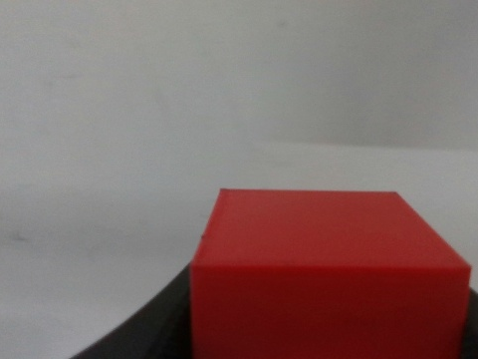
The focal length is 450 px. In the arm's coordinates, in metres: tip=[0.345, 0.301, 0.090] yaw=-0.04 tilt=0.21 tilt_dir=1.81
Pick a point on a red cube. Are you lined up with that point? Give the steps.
Red cube: at (328, 274)
Where the gripper would land: (311, 298)
Error right in the picture: about 0.003 m
Error up in the picture: about 0.014 m
Picture right, in the arm's axes = (cos(yaw), sin(yaw)) = (cos(-0.04), sin(-0.04)) = (0.999, -0.040)
Picture up, in the arm's axes = (-sin(yaw), cos(yaw)) = (0.040, 0.999)
Move = error right * picture right + error up * picture up = 0.003 * (0.999, -0.040) + 0.014 * (0.040, 0.999) = (0.004, 0.014) m
New position = tip + move = (0.345, 0.301) + (0.004, 0.014) = (0.349, 0.315) m
Distance to move = sqrt(0.004^2 + 0.014^2) = 0.015 m
Lined up (within 0.02 m)? 0.015 < 0.02, so yes
